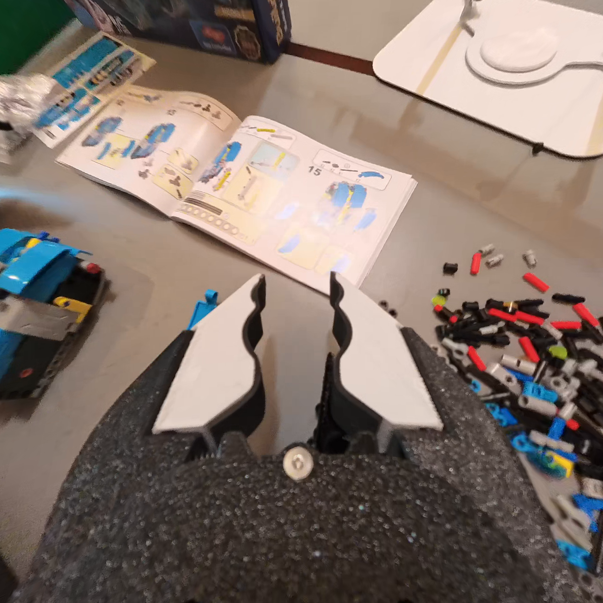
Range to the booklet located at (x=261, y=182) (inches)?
8.8 in
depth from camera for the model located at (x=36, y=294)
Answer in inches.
7.1 in
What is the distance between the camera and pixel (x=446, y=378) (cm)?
7.4 cm
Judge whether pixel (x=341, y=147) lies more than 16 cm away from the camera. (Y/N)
Y
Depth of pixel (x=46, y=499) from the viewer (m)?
0.177 m
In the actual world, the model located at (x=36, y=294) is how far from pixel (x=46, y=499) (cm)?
14.4 cm
